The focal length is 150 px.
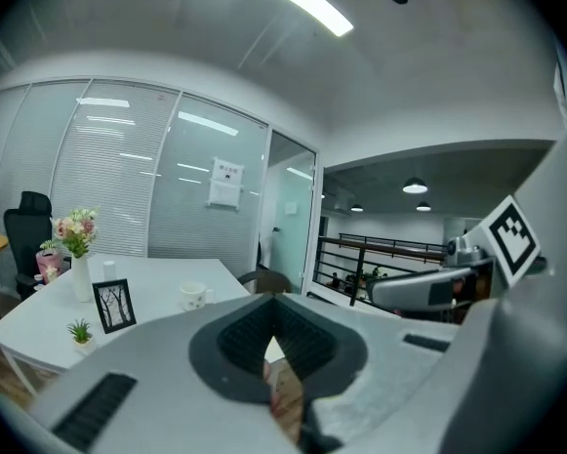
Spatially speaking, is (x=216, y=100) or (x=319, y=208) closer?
(x=216, y=100)

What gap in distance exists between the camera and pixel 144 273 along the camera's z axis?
2.037 ft

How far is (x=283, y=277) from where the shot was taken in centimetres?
126.7

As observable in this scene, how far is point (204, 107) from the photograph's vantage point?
112.2 centimetres

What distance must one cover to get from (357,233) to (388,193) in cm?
179.9

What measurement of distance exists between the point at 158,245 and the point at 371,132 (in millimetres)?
2795

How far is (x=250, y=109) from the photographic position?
1437 mm

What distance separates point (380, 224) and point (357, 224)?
0.837 metres

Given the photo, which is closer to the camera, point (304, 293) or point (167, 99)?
point (167, 99)

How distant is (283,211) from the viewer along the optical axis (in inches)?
105.79

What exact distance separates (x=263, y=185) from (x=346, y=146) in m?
1.407

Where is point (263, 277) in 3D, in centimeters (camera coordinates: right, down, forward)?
(-17.6, 47.0, 131.4)

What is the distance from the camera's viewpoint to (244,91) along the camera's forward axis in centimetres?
135.5

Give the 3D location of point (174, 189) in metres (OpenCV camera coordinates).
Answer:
(-0.972, -0.324, 1.089)

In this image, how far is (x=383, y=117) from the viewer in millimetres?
1477

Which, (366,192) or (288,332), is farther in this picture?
(366,192)

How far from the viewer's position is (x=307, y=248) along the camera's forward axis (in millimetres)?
2211

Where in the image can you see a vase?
(81,277)
